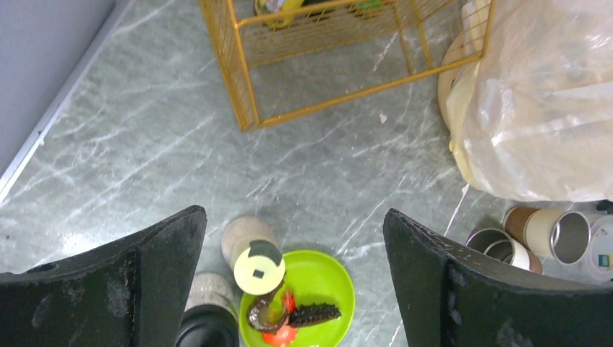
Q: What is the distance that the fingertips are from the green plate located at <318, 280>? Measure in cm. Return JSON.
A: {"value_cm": 28.7}
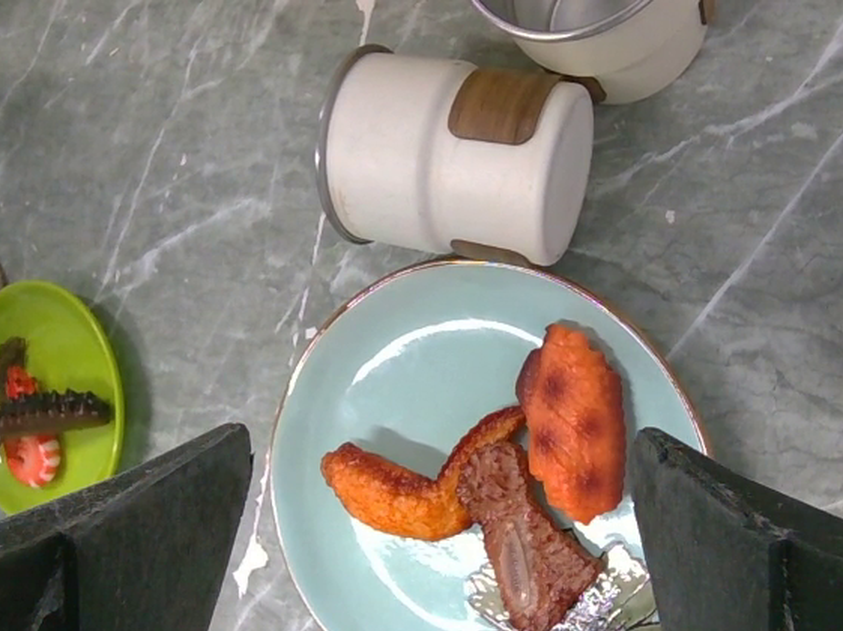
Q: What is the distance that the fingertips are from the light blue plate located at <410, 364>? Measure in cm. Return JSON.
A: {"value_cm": 14.6}
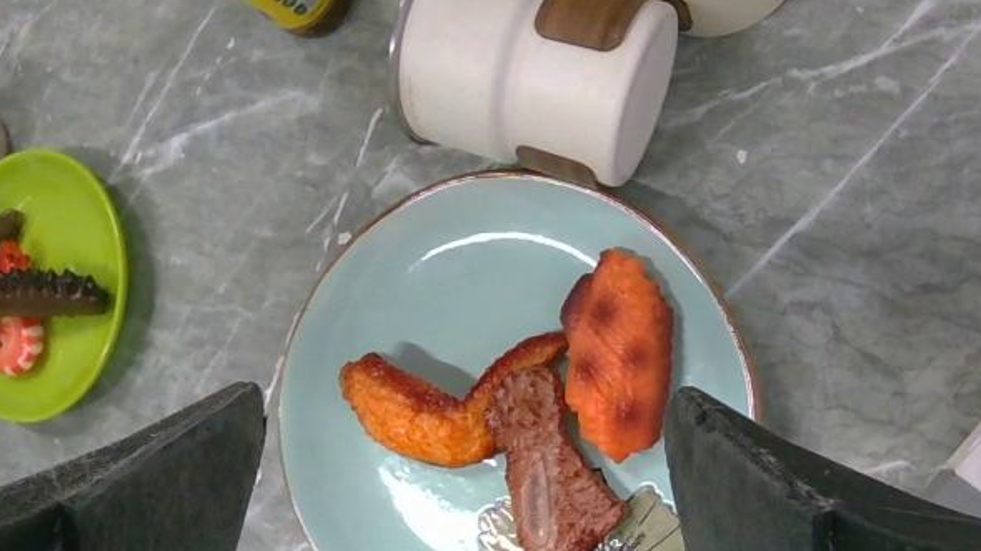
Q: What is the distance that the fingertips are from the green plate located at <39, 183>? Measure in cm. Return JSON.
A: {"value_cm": 37.3}
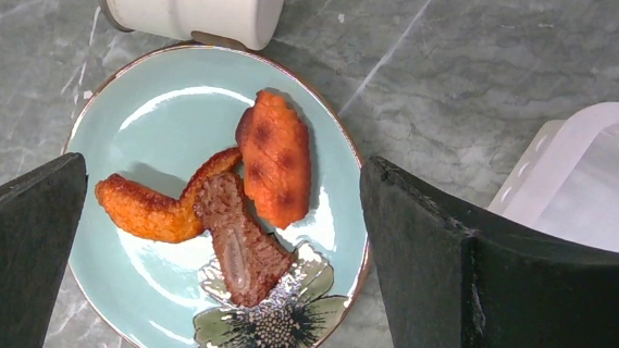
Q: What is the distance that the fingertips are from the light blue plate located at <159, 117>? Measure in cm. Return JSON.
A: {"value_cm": 15.7}
